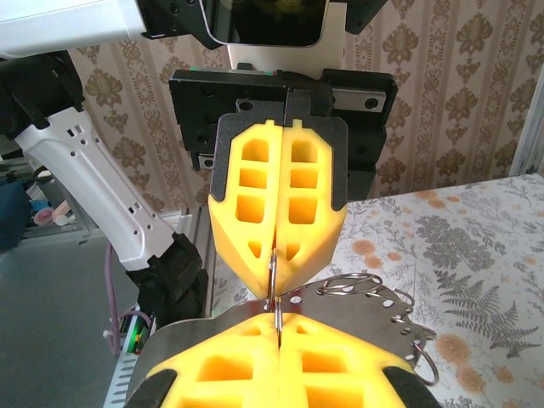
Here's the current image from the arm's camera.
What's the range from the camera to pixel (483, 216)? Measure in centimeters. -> The depth is 62.7cm.
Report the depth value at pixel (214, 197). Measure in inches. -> It's about 4.7in away.
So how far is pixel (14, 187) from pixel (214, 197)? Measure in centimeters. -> Roughly 91.8cm in a straight line.
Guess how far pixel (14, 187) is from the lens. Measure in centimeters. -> 80.1cm from the camera.
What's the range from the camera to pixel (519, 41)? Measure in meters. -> About 0.637m from the camera.
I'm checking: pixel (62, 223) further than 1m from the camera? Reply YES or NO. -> NO.
